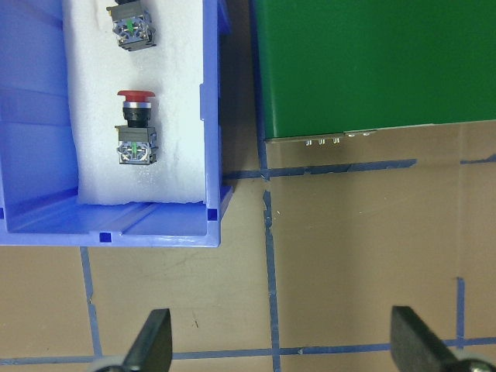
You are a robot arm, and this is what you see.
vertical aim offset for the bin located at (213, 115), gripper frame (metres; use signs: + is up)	0.101
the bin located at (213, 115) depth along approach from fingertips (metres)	0.150
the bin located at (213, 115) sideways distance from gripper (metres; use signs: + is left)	0.044
